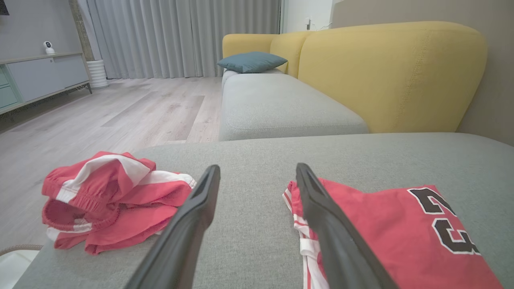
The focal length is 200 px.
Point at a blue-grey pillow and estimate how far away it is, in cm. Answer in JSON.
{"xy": [252, 62], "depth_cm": 164.0}
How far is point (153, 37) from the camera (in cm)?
317.0
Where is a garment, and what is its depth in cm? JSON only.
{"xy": [113, 203], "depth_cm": 25.5}
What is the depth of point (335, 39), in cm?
105.6
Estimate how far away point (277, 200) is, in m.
0.304
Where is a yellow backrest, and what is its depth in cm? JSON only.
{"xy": [398, 69], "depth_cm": 64.0}
